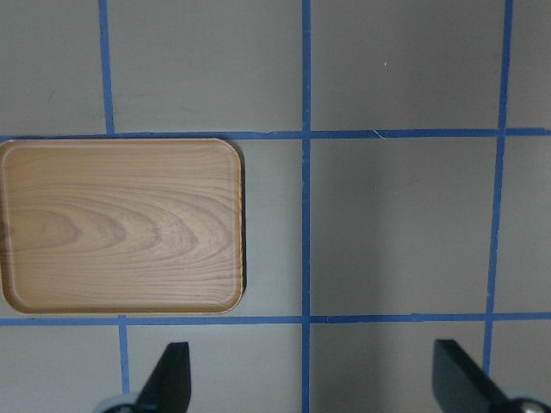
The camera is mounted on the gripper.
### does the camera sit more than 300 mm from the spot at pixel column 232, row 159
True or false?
True

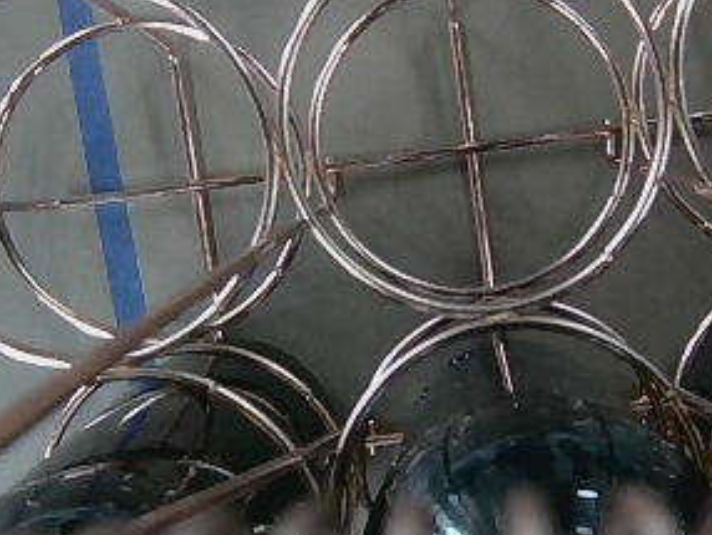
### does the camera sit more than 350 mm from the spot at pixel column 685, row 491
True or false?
False

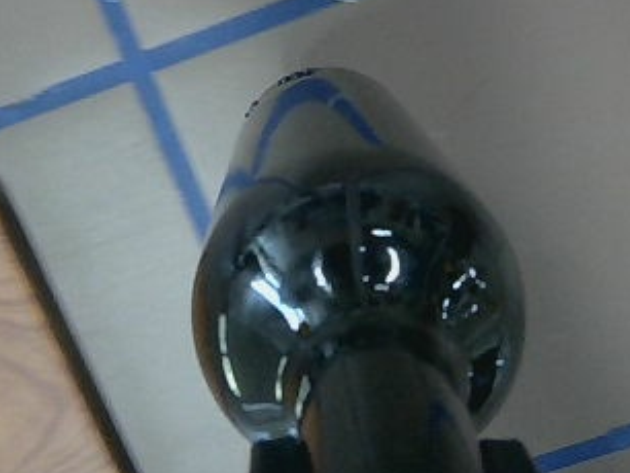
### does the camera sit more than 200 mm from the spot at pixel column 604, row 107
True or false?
True

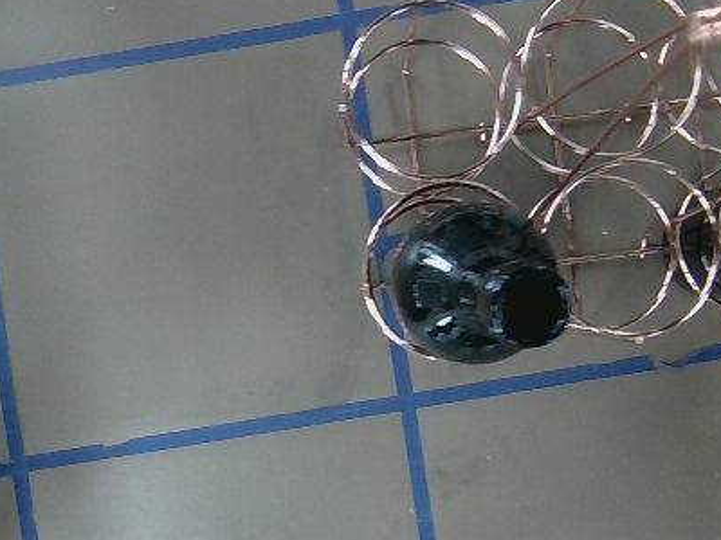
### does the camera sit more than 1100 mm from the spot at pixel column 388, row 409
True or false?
False

